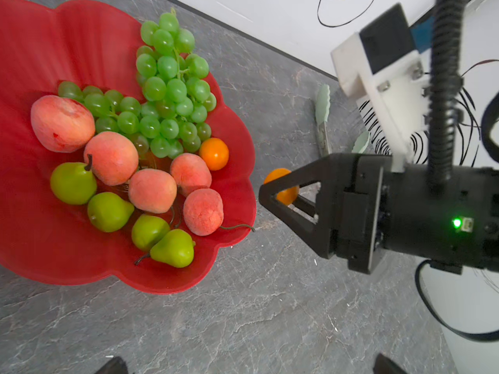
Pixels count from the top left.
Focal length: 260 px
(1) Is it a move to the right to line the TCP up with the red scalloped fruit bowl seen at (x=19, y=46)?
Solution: No.
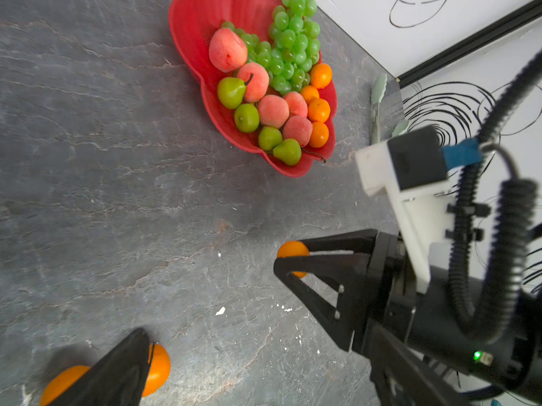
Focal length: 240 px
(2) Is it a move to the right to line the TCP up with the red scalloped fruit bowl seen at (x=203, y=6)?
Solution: No.
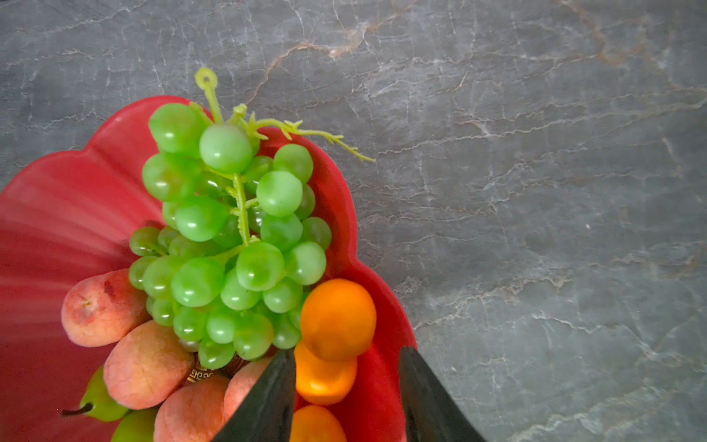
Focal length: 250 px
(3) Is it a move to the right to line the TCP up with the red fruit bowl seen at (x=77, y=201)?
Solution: No.
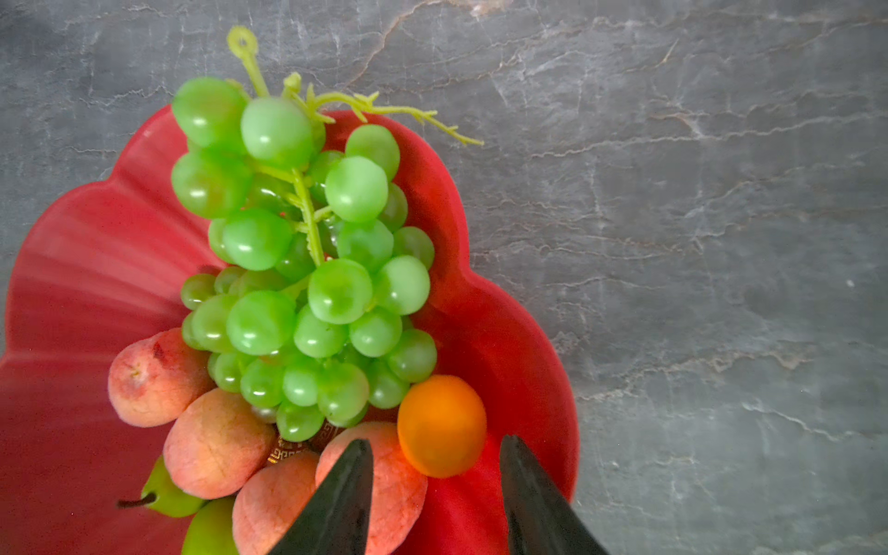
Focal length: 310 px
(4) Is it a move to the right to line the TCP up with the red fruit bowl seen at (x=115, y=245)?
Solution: No.
